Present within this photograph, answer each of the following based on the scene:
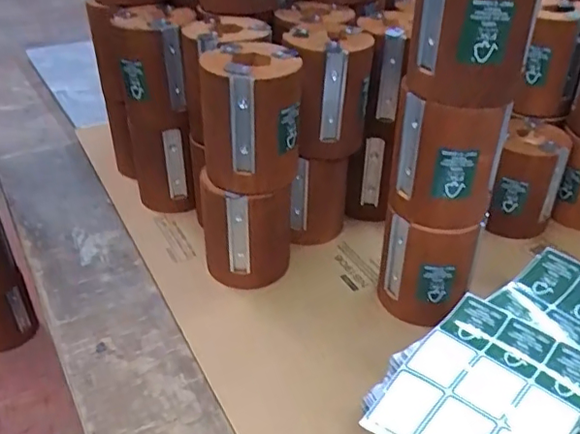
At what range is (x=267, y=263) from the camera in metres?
0.51

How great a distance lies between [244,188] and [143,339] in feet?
0.52

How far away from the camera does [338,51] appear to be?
1.525 ft

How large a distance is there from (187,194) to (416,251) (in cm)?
26.7

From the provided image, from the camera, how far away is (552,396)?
0.35m

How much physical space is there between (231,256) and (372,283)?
0.14m

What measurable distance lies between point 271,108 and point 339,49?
9.5 cm

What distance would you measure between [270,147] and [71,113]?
1.981 feet

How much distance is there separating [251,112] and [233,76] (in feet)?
0.10

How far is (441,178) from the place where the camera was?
40.3 cm

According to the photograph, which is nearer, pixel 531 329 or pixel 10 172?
pixel 531 329

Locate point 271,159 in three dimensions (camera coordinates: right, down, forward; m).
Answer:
(-0.015, -0.046, 0.442)

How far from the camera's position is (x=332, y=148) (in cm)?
51.9

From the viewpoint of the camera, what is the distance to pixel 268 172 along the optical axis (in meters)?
0.45

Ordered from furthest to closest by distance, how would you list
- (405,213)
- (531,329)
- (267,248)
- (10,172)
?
(10,172)
(267,248)
(405,213)
(531,329)

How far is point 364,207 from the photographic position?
597 millimetres

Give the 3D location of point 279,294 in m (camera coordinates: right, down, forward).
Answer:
(-0.009, 0.071, 0.510)

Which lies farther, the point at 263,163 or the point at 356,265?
the point at 356,265

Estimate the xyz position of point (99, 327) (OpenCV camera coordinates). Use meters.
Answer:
(-0.169, 0.098, 0.488)

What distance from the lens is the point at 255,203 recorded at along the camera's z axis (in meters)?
0.47

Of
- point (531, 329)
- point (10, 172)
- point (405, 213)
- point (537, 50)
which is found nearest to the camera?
point (531, 329)

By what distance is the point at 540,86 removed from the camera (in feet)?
1.93

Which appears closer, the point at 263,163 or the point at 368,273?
the point at 263,163
